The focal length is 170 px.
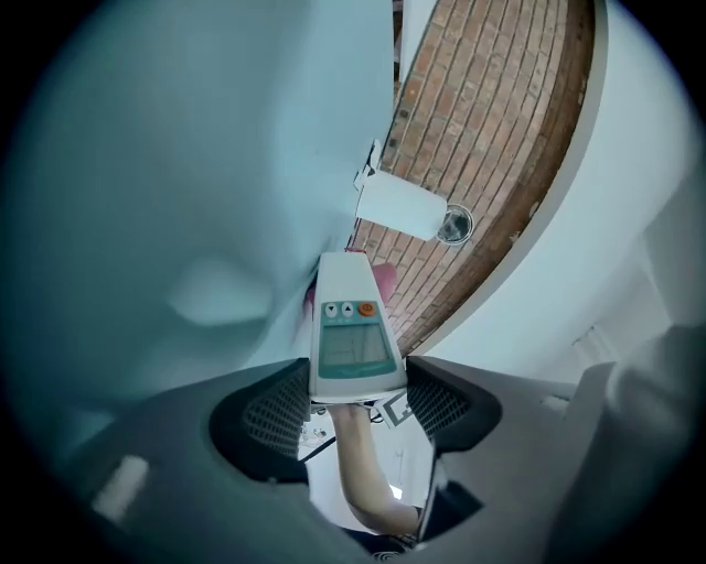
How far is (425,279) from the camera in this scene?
79.8 cm

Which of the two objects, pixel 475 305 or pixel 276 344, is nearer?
pixel 276 344

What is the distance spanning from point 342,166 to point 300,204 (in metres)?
0.09

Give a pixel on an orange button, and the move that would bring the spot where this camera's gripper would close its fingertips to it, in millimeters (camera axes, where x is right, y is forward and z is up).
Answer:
(367, 310), offset (-1, 0, 30)

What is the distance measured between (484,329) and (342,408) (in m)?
0.93

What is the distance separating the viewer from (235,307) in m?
0.07

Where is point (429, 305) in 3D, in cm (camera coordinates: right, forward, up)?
(41.5, 89.6, -17.3)

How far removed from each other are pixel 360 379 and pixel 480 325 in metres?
0.95

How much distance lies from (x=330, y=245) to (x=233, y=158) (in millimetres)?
218

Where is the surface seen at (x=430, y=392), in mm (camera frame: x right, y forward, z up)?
(34, 64, -55)

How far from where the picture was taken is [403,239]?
698 millimetres

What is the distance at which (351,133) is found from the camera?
0.447 ft

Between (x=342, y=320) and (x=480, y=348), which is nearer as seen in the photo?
(x=342, y=320)

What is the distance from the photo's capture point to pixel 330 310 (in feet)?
0.36

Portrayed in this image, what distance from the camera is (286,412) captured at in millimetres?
60

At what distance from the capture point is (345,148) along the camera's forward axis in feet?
0.46

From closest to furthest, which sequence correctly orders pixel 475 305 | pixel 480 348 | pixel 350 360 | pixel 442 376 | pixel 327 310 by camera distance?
pixel 442 376
pixel 350 360
pixel 327 310
pixel 475 305
pixel 480 348

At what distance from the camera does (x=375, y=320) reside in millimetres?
106
